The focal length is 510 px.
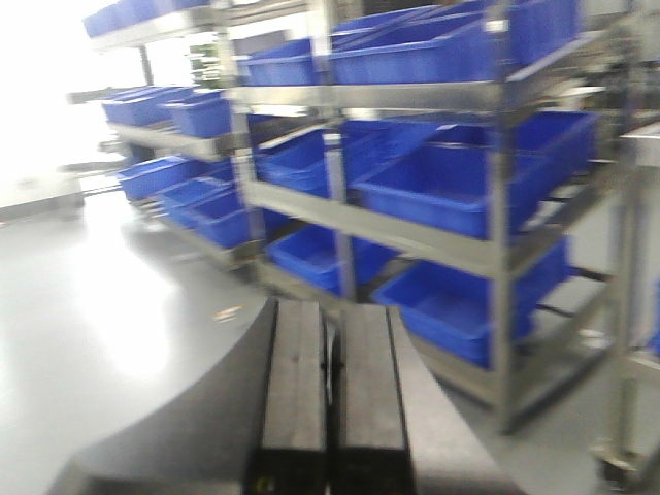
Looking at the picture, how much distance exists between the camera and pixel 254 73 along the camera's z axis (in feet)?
6.557

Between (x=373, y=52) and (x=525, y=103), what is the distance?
1.418 ft

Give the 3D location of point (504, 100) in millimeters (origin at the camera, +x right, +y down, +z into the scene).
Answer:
(441, -293, 1211)

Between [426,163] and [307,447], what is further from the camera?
[426,163]

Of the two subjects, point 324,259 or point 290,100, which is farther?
point 324,259

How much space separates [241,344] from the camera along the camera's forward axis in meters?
0.092

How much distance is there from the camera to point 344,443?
69mm

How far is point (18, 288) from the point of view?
2.830 meters

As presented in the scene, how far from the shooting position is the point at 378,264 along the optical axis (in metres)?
2.060

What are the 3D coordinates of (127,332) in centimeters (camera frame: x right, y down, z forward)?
(-83.6, 47.4, 225.1)

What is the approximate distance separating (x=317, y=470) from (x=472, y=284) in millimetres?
1794

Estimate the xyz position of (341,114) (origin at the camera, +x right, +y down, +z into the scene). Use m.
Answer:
(0.078, -0.359, 1.666)

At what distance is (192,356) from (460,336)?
1082mm

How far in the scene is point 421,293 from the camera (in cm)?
186.4

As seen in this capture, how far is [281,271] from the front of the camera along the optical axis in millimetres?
2301

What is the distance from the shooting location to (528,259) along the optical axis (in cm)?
138.4

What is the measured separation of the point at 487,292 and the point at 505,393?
386mm

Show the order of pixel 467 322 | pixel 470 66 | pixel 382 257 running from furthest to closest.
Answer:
pixel 382 257 → pixel 467 322 → pixel 470 66

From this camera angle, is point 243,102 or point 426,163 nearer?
point 426,163

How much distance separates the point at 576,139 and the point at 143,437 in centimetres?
175.9

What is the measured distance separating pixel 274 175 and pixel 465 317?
91.7 centimetres

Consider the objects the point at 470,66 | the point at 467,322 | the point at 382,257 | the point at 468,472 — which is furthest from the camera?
the point at 382,257

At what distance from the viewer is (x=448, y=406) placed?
7.8 cm
